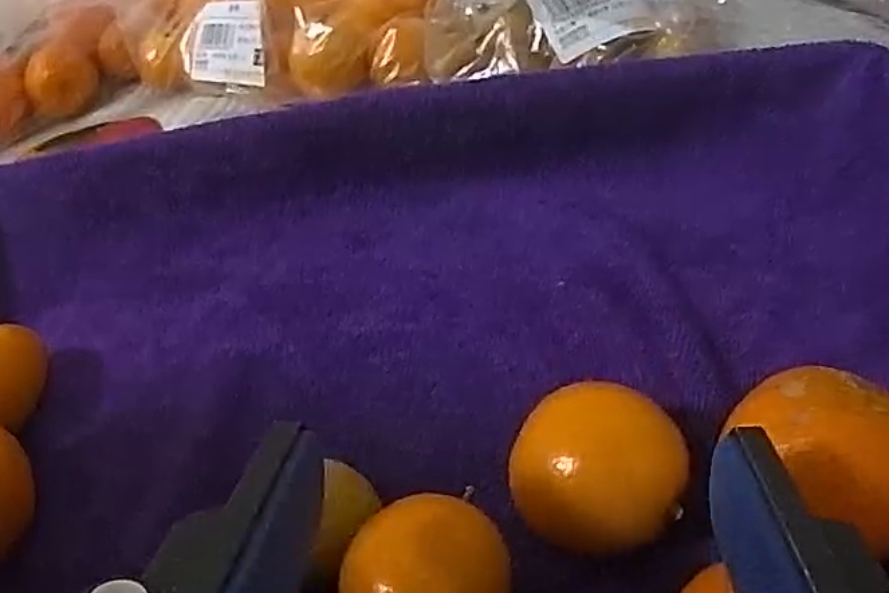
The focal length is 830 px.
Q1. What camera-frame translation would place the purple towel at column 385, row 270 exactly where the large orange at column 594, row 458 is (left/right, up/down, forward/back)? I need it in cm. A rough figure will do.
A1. 5 centimetres to the right, 3 centimetres down, 9 centimetres back

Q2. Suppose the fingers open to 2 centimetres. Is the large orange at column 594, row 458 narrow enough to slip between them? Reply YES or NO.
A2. NO

